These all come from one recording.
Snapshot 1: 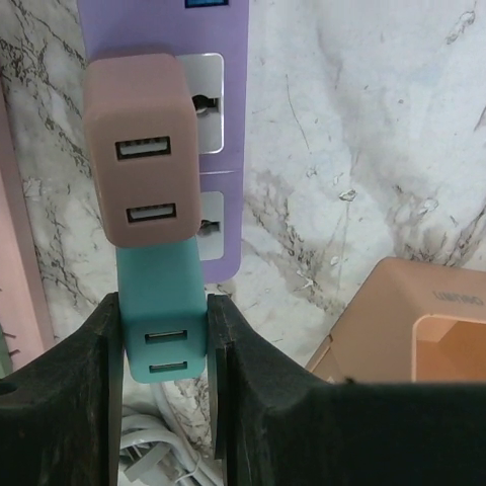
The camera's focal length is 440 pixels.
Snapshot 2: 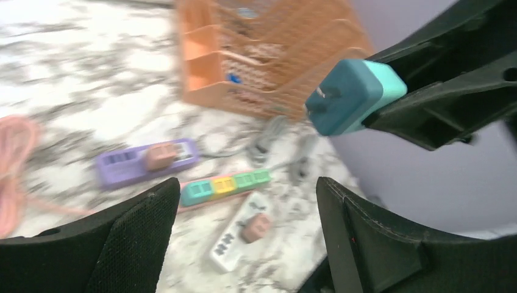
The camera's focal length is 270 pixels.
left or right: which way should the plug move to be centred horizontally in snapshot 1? Right
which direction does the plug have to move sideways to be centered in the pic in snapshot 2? Left
